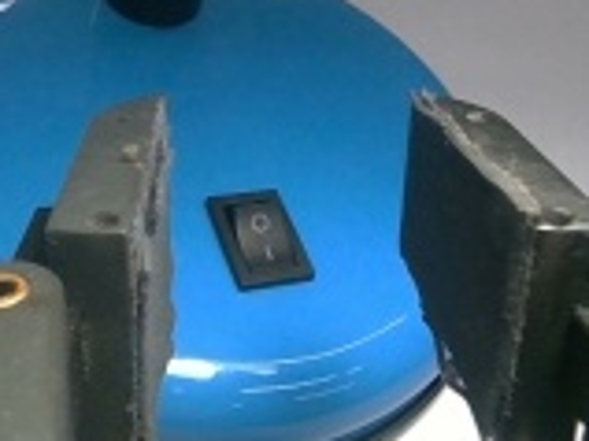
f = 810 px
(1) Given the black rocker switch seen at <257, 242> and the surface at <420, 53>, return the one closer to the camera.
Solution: The black rocker switch seen at <257, 242> is the nearer one.
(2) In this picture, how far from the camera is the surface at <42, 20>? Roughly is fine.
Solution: The surface at <42, 20> sits about 7 in away.
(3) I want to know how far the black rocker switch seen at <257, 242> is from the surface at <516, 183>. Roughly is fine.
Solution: I'd say 3 in.
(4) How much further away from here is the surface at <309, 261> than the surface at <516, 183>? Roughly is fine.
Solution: Approximately 3 in.
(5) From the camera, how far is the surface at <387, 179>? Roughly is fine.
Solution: Close to 7 in.
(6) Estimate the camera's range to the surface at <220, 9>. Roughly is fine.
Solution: Estimated at 8 in.
